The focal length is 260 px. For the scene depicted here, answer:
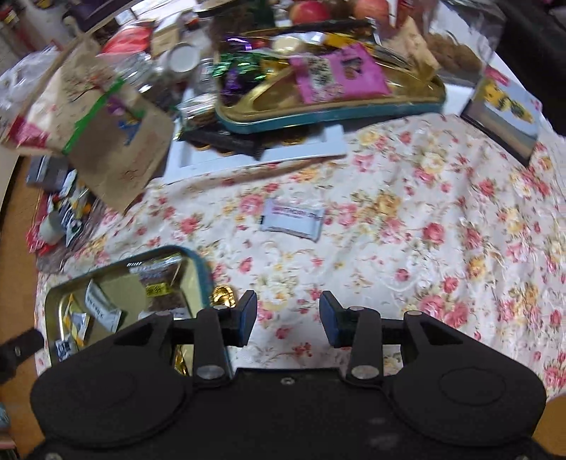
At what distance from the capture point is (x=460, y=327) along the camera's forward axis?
8.09 inches

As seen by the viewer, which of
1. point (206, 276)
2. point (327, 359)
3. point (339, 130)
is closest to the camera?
point (327, 359)

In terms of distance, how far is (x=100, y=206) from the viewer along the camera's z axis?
1.025 ft

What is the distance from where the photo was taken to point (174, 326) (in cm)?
8.2

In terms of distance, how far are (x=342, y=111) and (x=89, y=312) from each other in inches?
16.46

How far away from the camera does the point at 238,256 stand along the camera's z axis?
0.891 ft

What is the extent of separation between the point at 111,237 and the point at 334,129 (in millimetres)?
307

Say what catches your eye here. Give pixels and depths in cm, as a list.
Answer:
- tray (196, 260): 24.9 cm
- gold-wrapped sweet (222, 295): 24.8 cm

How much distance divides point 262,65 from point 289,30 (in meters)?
0.084

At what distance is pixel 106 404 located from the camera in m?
0.035

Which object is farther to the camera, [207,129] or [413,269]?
[207,129]

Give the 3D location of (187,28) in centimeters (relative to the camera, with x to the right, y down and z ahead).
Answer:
(-22.3, -44.5, 41.6)

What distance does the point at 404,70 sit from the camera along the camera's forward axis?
26.8 centimetres

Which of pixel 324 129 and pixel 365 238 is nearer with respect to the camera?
pixel 365 238

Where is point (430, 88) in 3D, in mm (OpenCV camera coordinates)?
(178, -182, 264)

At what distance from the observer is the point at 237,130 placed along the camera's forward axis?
269 mm

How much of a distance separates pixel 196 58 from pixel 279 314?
375 mm

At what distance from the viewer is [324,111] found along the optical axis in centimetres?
26.3
